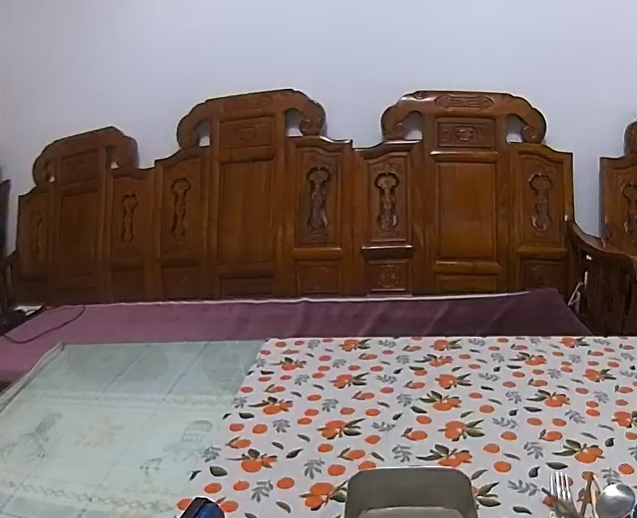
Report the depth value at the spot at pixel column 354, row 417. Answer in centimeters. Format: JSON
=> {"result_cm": 67.4}
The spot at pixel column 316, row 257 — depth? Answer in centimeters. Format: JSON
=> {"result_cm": 161.4}
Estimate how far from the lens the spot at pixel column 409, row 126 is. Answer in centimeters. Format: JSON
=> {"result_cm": 157.8}
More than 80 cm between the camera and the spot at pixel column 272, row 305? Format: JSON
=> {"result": true}
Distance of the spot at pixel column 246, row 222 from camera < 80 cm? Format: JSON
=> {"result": false}
